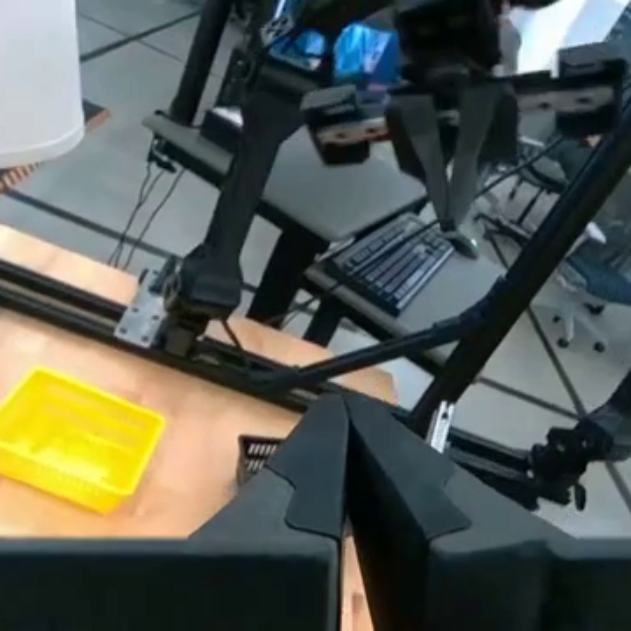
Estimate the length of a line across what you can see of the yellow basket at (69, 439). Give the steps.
True size ≈ 11.5 cm
Edges: (46, 492), (88, 386)
Size in the image = √((88 - 46)² + (492 - 386)²) = 114 px
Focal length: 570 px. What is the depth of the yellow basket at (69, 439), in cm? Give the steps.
Distance = focal length × true size / size in the image = 570 × 11.5 / 114 = 57.5 cm
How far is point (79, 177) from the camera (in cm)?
279.7
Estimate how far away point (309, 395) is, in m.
0.812
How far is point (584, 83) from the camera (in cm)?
29.8
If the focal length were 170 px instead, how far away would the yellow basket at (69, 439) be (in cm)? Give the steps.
Distance = focal length × true size / size in the image = 170 × 11.5 / 114 = 17.1 cm
